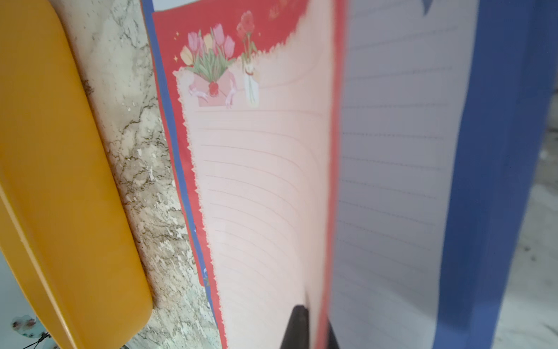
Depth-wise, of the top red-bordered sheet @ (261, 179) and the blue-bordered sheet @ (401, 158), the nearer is the blue-bordered sheet.
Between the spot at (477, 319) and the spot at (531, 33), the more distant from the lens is the spot at (477, 319).
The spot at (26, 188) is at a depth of 18.9 centimeters.
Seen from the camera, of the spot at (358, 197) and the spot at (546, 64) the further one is the spot at (358, 197).
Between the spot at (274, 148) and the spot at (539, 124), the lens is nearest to the spot at (539, 124).
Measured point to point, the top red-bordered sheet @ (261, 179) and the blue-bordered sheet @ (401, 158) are 7.5 centimeters apart.
